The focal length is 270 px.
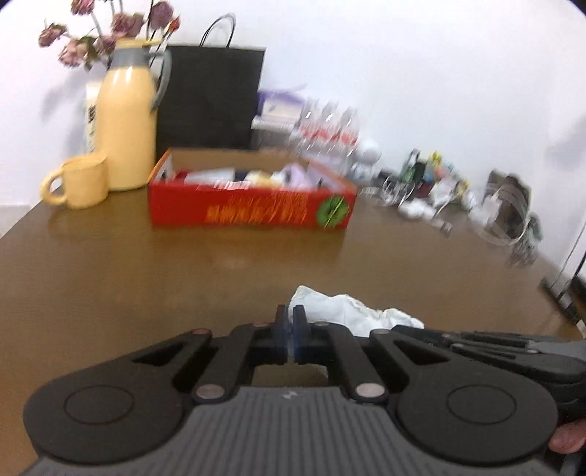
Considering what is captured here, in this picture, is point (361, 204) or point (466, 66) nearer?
point (361, 204)

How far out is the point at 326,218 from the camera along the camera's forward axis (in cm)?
44.1

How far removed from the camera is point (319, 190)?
0.41 meters

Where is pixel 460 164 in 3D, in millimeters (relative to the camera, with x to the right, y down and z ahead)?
(680, -320, 920)

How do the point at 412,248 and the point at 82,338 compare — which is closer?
the point at 82,338

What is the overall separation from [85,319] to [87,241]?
153 millimetres

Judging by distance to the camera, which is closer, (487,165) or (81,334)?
(81,334)

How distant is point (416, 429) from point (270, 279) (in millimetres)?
278

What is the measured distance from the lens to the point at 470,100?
0.78 m

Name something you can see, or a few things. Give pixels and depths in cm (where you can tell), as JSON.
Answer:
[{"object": "red box", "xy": [253, 210], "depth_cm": 39.7}, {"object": "flowers", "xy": [106, 36]}, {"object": "bottles", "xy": [326, 135], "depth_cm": 72.4}]

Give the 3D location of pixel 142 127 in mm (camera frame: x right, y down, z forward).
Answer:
(-283, -222, 436)

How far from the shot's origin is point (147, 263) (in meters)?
0.30

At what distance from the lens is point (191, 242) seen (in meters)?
0.35

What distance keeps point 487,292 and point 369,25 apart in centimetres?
77.7

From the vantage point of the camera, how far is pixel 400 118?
78.2 cm

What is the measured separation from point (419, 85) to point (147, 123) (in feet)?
2.67

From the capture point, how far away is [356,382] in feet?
0.20

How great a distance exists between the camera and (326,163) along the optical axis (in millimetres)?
688
